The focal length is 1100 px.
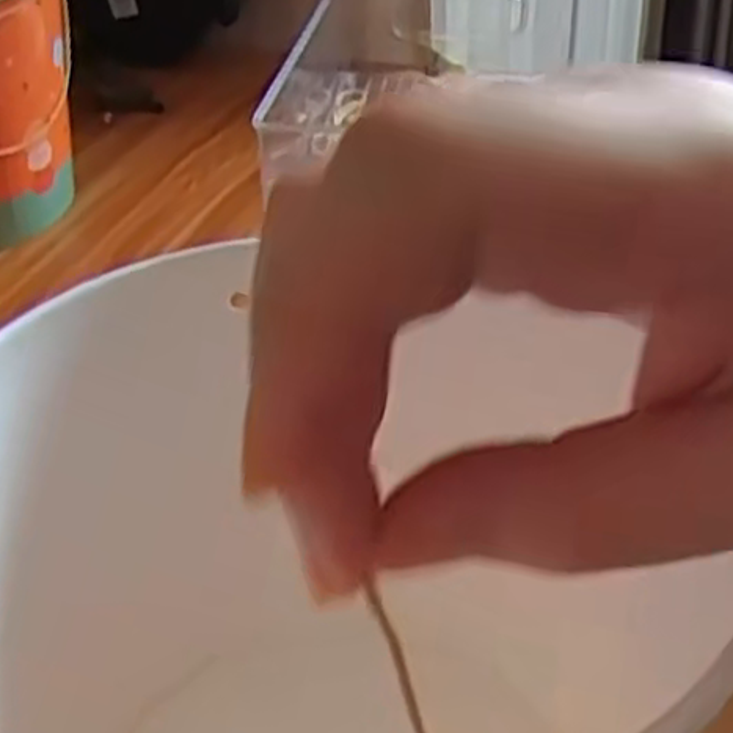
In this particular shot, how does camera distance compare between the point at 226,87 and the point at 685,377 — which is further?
the point at 226,87

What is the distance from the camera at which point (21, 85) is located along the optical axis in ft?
1.674

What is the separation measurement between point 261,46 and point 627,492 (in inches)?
25.45

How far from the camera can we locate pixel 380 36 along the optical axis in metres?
0.700

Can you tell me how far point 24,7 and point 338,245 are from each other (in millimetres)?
424

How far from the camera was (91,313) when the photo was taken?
0.258 m

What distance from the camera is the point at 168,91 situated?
74.7 centimetres

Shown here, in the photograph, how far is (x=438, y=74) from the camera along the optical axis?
0.691 metres

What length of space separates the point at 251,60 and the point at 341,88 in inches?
4.19

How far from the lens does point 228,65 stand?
75.5 cm

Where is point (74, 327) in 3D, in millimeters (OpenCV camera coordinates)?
(-69, -9, 255)

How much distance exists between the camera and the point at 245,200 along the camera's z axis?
0.579 m

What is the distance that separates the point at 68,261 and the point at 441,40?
0.286m

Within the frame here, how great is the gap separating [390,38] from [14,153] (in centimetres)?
28.1

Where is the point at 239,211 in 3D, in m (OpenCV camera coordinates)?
(-0.068, -0.083, 0.578)

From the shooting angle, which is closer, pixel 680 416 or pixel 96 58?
pixel 680 416

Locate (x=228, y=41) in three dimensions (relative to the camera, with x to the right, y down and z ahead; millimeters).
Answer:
(-94, -221, 728)

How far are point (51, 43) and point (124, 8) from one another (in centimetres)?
20.3

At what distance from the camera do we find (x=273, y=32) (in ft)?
2.382

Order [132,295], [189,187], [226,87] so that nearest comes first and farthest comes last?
[132,295] → [189,187] → [226,87]

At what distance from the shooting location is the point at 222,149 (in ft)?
2.054

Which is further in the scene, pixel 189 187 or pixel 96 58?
pixel 96 58

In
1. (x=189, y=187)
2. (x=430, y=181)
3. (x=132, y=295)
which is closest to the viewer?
(x=430, y=181)
